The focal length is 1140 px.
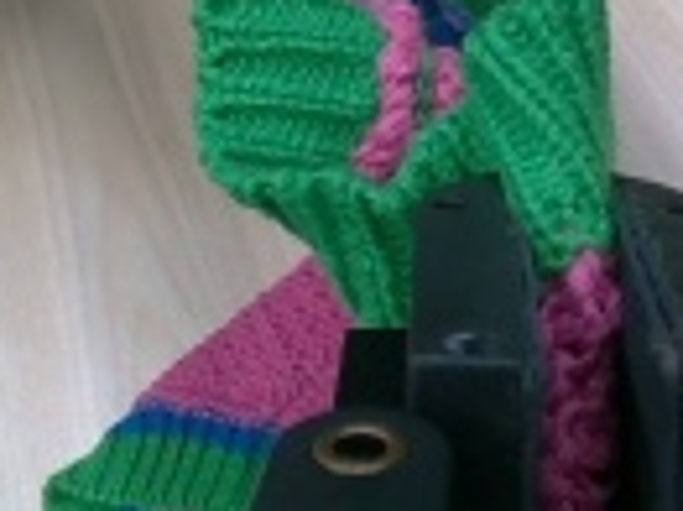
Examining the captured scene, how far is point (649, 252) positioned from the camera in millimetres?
90

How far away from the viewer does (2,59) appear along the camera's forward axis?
0.338 m

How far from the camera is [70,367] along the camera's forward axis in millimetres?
286

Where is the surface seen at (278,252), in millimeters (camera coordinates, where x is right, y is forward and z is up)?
(-15, 285, 1)

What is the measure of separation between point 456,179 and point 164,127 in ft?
0.692

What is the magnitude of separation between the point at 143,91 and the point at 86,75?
0.020 m

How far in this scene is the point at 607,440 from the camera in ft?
0.298

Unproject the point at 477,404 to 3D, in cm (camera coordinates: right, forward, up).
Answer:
(0.9, 7.5, -1.0)

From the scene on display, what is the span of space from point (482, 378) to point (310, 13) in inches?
2.60

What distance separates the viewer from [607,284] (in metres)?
0.095

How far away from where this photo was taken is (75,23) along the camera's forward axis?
0.337 metres

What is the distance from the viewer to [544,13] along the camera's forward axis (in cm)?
11.2

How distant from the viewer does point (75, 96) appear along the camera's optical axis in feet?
1.065

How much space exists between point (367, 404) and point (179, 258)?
212mm

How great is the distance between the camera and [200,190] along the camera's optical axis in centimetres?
30.0

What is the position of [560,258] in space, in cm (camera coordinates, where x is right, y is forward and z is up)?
(1.9, 9.6, 0.0)
